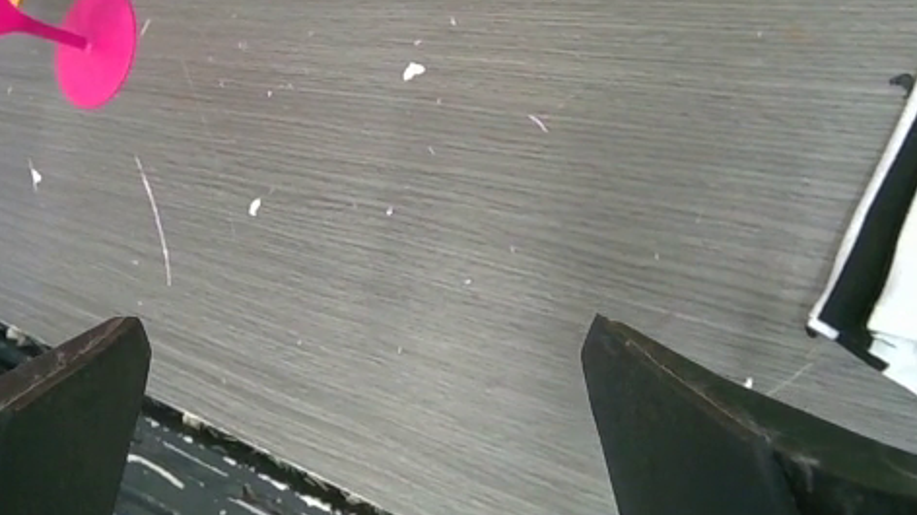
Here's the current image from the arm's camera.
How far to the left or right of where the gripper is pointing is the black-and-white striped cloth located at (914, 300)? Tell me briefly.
Looks like 15.8cm right.
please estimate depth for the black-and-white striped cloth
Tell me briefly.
About 21.9cm.
